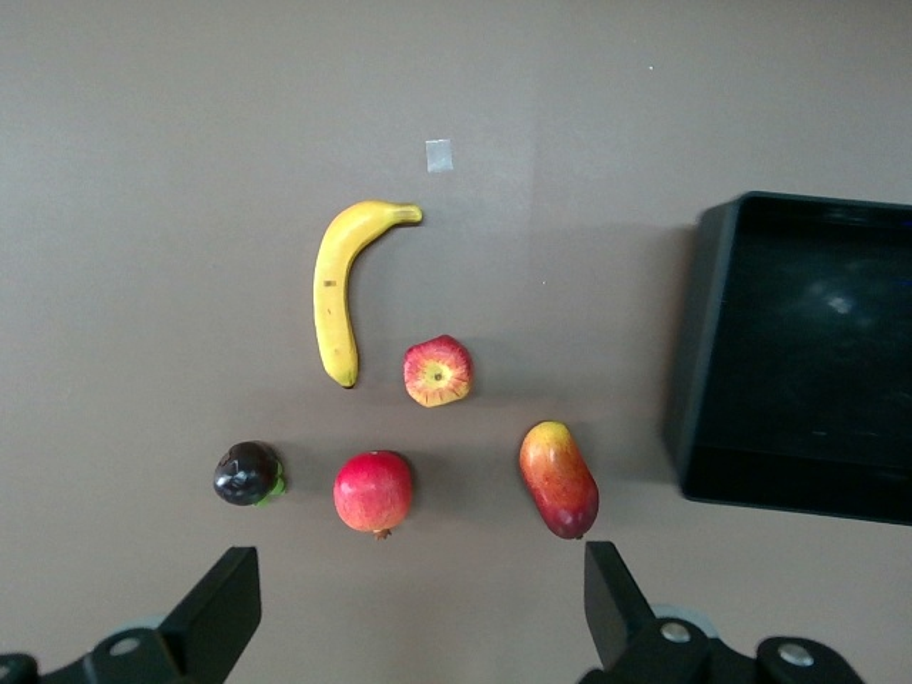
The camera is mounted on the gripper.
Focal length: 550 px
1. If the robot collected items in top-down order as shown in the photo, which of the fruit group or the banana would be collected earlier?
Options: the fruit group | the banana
the banana
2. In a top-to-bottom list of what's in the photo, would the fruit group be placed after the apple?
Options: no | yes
yes
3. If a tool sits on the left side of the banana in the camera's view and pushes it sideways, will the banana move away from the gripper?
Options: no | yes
no
